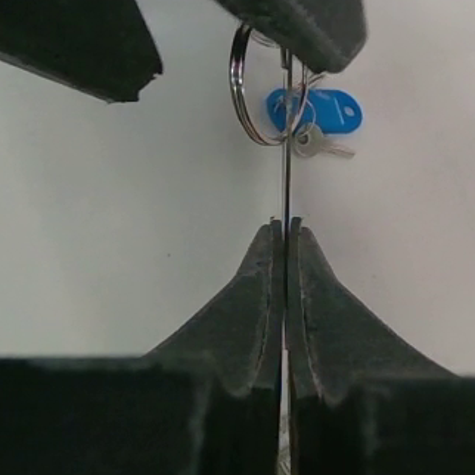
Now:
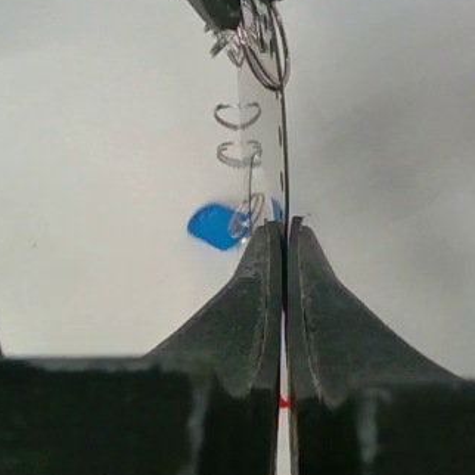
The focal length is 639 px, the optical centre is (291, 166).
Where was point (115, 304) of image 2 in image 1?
out of view
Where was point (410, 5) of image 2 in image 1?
out of view
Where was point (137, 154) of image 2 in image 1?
out of view
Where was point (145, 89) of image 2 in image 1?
out of view
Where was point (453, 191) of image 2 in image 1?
[386, 212]
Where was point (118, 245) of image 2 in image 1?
out of view
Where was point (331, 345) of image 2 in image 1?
on the gripper
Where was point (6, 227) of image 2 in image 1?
out of view
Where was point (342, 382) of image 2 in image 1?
on the gripper
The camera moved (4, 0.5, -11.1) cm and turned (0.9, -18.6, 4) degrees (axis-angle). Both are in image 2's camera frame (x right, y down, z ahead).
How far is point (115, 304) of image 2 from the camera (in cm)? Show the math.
In image 1: out of view, so can't triangulate
Depth by eye ≈ 31.9 cm
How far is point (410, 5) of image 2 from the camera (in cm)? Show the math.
In image 1: out of view, so can't triangulate
Depth by eye ≈ 41.6 cm
